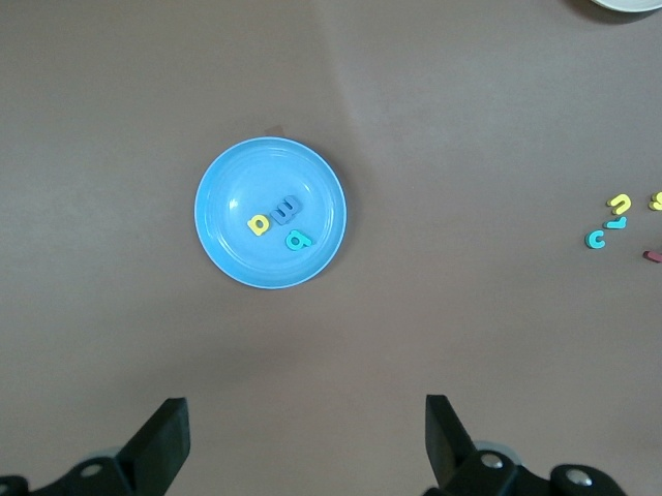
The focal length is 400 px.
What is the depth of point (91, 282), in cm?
56.0
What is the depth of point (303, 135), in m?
0.531
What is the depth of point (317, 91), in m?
0.523
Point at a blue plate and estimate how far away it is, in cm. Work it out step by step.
Position in the image: (272, 242)
Edges: (194, 213), (345, 213)
Apparent size = 345 - 194 = 151 px
Real size ≈ 19.7 cm
Distance = focal length * real size / apparent size = 400 * 19.7 / 151 = 52.2 cm
